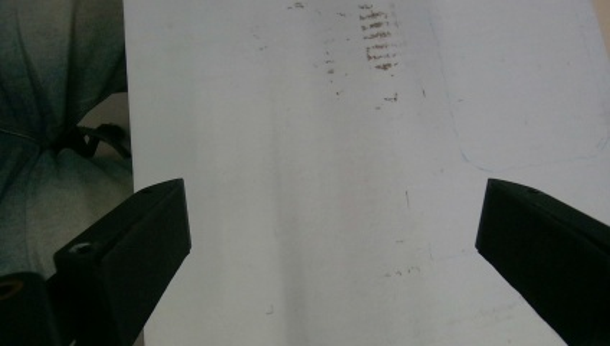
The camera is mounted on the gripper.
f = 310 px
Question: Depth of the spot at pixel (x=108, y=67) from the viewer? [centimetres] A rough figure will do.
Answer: 45

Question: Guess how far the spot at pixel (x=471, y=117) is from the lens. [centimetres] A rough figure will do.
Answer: 31

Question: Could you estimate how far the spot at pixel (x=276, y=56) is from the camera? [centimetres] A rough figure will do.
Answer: 30

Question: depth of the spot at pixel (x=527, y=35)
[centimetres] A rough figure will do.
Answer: 34

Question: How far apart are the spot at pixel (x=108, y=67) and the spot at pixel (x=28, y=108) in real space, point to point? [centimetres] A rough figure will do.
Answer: 11

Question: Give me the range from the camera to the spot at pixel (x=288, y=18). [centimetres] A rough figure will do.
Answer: 30

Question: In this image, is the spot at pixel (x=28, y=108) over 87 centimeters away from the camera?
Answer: No.

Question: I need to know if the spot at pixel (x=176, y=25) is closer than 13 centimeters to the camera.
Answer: No.

